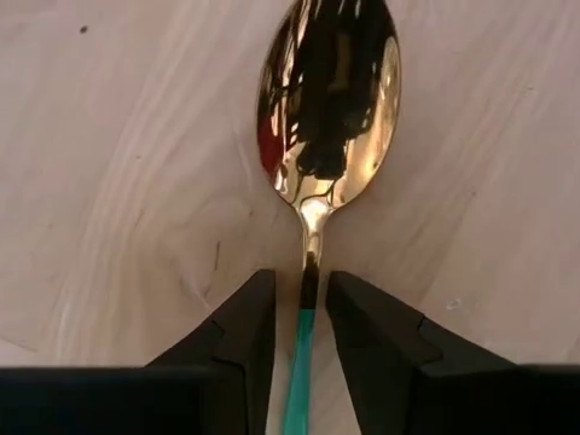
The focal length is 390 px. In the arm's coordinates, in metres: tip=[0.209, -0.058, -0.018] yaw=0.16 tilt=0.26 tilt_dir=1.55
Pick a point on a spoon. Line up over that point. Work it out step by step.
Spoon: at (325, 103)
Where the gripper would land: (308, 289)
Offset right in the picture ≈ 0.003 m
Offset up in the picture ≈ 0.048 m
Picture right, in the arm's axes = (cos(yaw), sin(yaw)) = (cos(0.16), sin(0.16)) = (0.987, 0.159)
Picture up, in the arm's axes = (-sin(yaw), cos(yaw)) = (-0.159, 0.987)
Move = offset right × picture right + offset up × picture up = 0.003 × (0.987, 0.159) + 0.048 × (-0.159, 0.987) = (-0.005, 0.048) m
Target = tip + move = (0.209, -0.058) + (-0.005, 0.048) = (0.204, -0.010) m
Distance to move = √((-0.005)² + 0.048²) = 0.048 m
Already lined up (within 0.02 m)? 0.048 ≥ 0.02, so no
